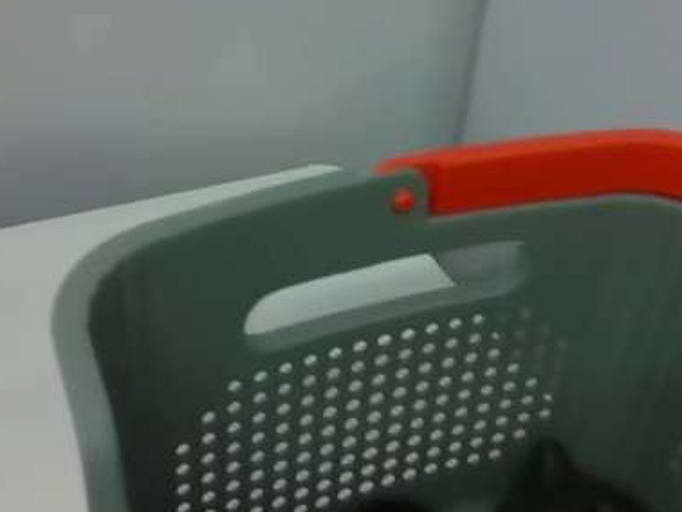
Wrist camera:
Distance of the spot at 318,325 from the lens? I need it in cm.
That's 40.6 cm.
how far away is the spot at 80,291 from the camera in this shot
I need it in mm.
Its depth is about 312 mm.
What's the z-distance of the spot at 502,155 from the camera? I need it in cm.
The camera is 39.1 cm from the spot at 502,155.
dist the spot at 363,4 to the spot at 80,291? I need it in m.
Straight line: 0.441 m.
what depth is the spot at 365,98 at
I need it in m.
It's about 0.756 m away.
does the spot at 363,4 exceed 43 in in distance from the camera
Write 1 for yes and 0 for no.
0
